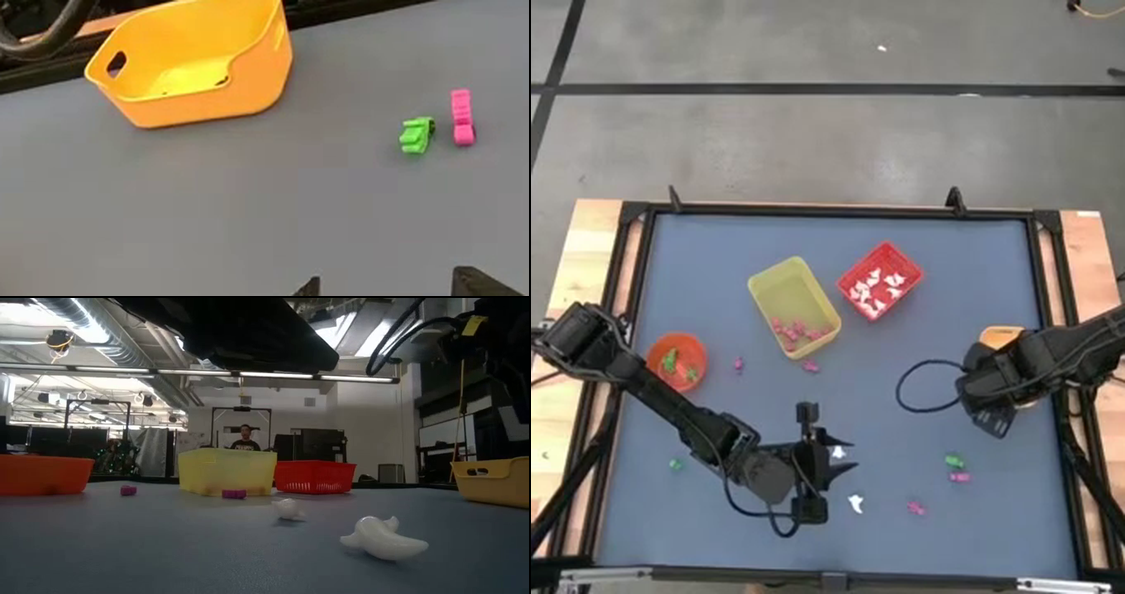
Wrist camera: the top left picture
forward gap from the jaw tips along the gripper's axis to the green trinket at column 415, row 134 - 7.8 inches
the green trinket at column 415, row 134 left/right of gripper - Right
